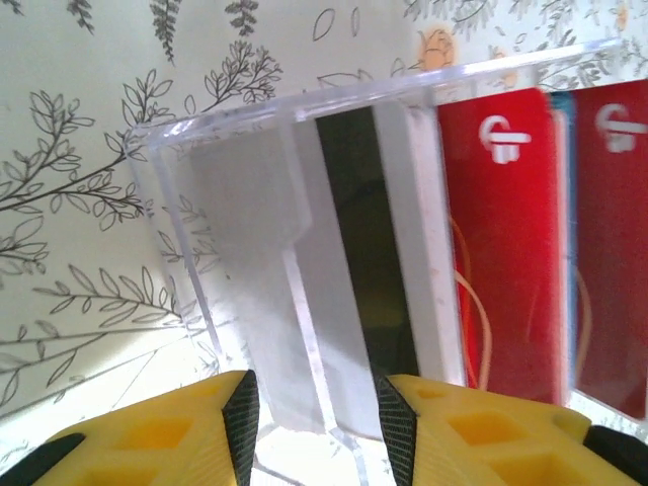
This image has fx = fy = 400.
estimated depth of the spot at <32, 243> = 3in
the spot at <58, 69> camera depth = 3in
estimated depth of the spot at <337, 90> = 5in
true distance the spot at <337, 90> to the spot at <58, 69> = 3in
